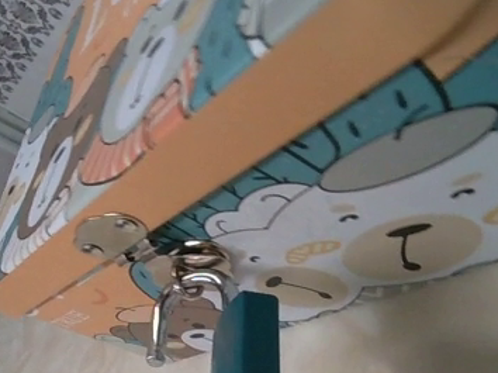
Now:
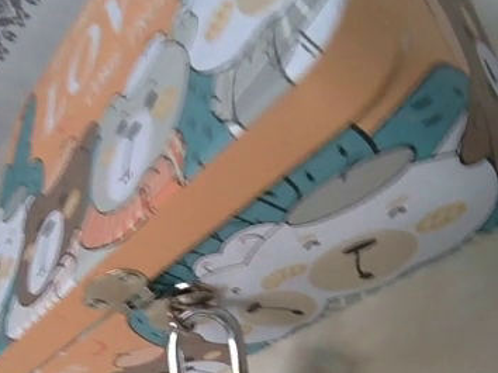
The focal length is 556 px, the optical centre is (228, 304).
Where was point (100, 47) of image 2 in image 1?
out of view
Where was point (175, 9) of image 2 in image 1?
out of view
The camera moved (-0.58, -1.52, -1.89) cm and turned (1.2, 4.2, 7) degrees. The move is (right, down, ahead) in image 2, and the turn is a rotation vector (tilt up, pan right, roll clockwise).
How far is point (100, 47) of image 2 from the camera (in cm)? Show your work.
In image 1: out of view, so can't triangulate
Depth ≈ 17.3 cm
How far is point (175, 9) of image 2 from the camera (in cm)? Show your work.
In image 1: out of view, so can't triangulate
Depth ≈ 13.2 cm
